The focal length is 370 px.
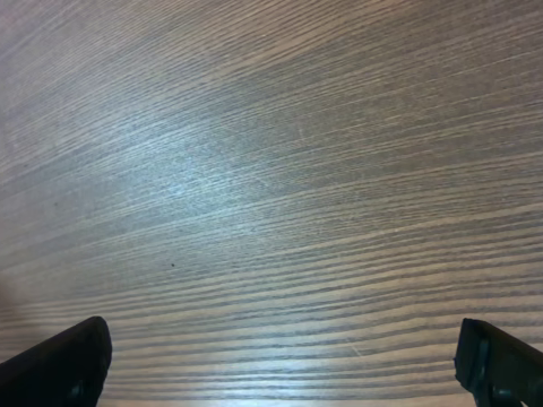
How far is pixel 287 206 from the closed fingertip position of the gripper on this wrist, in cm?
15.0

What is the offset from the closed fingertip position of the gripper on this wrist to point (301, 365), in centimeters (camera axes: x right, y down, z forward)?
(1.6, 7.6, 15.4)

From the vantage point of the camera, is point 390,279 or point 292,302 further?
point 292,302

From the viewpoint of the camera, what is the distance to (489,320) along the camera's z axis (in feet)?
0.65

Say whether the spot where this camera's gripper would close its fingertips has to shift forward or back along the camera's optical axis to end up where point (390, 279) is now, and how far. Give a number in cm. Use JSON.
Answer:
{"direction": "forward", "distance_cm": 12.3}

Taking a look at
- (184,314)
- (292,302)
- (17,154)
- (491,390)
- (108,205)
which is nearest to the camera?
(491,390)

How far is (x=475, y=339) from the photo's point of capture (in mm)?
87

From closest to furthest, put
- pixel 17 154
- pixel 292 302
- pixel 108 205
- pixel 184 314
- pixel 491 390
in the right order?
pixel 491 390
pixel 292 302
pixel 184 314
pixel 108 205
pixel 17 154

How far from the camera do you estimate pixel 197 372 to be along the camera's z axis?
0.29 meters

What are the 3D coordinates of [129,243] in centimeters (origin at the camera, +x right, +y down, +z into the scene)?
(-11.5, 3.3, 30.3)

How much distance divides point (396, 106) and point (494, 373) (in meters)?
0.16

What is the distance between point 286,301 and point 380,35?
17.6cm

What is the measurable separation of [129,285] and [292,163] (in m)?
0.17

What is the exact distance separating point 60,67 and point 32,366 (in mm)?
315

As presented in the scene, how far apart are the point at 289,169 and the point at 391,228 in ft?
0.24

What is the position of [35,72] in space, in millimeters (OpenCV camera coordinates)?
(-206, -114, 328)

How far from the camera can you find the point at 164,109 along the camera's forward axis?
274 mm

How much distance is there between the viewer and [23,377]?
67 mm

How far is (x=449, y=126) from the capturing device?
0.642 feet

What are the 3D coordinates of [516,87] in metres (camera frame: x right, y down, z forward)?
(0.126, -0.060, 0.181)

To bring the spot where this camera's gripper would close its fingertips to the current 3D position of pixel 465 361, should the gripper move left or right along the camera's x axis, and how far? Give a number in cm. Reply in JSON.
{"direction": "right", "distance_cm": 4.6}

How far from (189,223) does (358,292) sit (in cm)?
13.1

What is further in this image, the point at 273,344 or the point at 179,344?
the point at 179,344

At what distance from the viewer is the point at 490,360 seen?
0.08 m

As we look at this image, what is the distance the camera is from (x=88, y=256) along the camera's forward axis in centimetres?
32.4

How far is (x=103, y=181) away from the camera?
12.11 inches

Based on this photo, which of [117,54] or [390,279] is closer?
[390,279]
